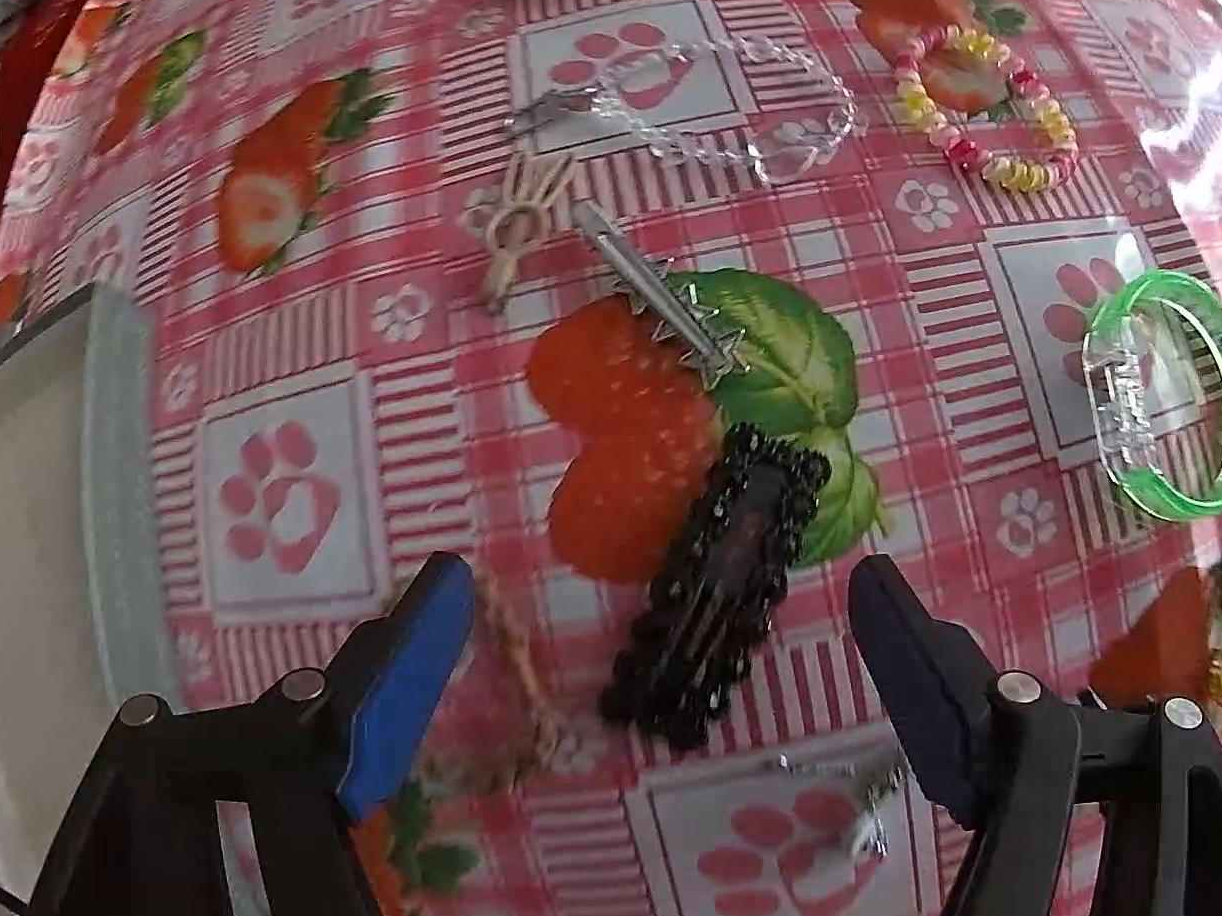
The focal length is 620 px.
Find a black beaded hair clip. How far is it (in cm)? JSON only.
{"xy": [720, 583], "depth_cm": 13.5}
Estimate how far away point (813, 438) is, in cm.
15.0
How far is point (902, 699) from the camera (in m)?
0.079
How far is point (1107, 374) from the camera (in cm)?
14.6
